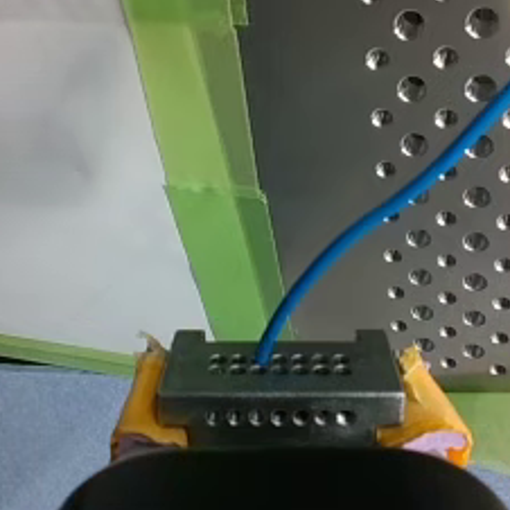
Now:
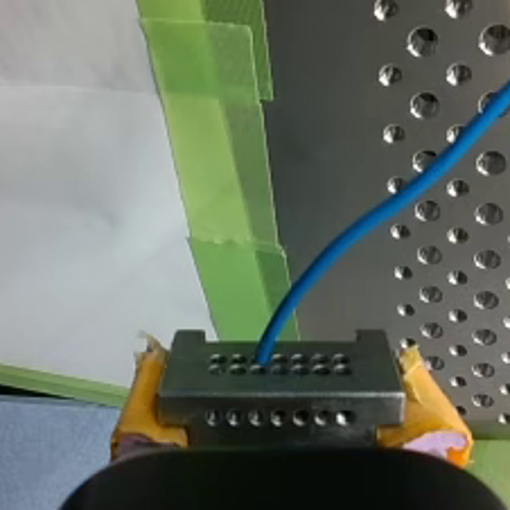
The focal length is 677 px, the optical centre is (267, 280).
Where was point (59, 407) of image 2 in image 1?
[41, 373]
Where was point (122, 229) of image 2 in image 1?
[96, 178]
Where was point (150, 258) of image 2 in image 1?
[126, 209]
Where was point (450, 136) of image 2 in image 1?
[436, 60]
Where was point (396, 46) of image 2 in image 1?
out of view
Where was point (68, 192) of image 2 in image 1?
[38, 140]
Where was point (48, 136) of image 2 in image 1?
[14, 78]
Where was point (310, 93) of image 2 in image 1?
[287, 17]
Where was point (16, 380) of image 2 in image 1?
out of view
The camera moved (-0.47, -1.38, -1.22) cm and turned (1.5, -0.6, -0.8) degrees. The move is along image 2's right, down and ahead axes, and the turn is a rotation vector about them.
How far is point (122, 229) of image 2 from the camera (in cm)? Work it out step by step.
In image 1: (96, 178)
Lens distortion: small
Without the rotation = (96, 178) rotated by (-1.5, 0.6, 0.8) degrees = (105, 194)
Parallax in y = 194 - 229 = -35 px
Pixels from centre = 194 - 280 = -86 px
Depth = (focal length * move down - pixels from centre * move ahead) / parallax = (677 * (-1.38) - (-86) * (-1.22)) / (-35) = (-934.26 - 104.92) / (-35) = -1039.18 / (-35) = 29.7 cm
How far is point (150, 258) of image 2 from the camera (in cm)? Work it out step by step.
In image 1: (126, 209)
Lens distortion: small
Without the rotation = (126, 209) rotated by (-1.5, 0.6, 0.8) degrees = (135, 225)
Parallax in y = 225 - 258 = -33 px
Pixels from centre = 225 - 280 = -55 px
Depth = (focal length * move down - pixels from centre * move ahead) / parallax = (677 * (-1.38) - (-55) * (-1.22)) / (-33) = (-934.26 - 67.1) / (-33) = -1001.36 / (-33) = 30.3 cm
